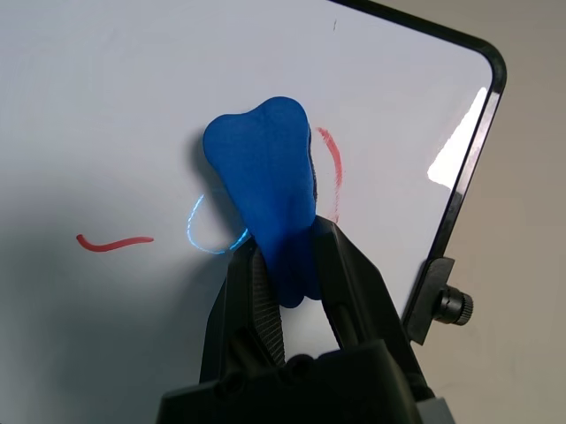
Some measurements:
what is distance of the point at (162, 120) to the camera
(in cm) 15.8
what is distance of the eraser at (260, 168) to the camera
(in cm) 13.1
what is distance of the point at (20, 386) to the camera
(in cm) 15.9
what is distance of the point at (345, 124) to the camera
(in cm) 16.3
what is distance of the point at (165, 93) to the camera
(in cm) 15.8
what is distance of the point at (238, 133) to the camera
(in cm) 13.2
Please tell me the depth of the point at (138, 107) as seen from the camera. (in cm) 15.8
